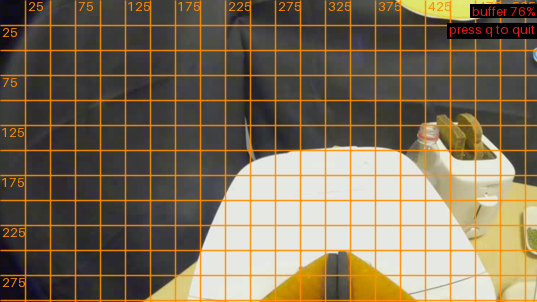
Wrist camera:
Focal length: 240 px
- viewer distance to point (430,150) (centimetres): 31.6
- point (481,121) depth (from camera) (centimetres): 45.9
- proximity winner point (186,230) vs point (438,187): point (438,187)
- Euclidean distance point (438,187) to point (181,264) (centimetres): 99.2
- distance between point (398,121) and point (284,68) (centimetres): 45.2
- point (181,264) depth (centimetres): 84.9
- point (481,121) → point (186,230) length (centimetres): 113.3
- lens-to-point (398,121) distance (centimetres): 63.5
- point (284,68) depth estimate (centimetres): 79.7
